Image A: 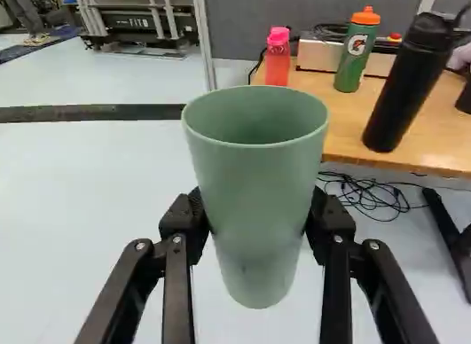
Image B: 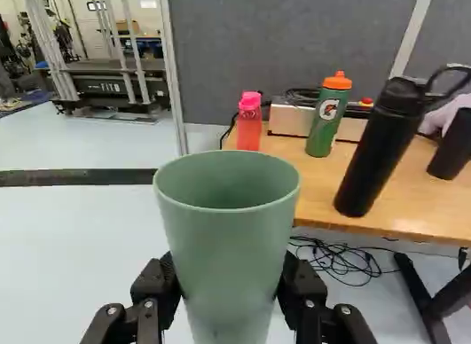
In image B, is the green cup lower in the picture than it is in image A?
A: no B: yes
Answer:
B
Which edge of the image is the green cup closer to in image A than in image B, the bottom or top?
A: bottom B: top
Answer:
B
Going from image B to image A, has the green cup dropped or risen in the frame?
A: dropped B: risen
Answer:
B
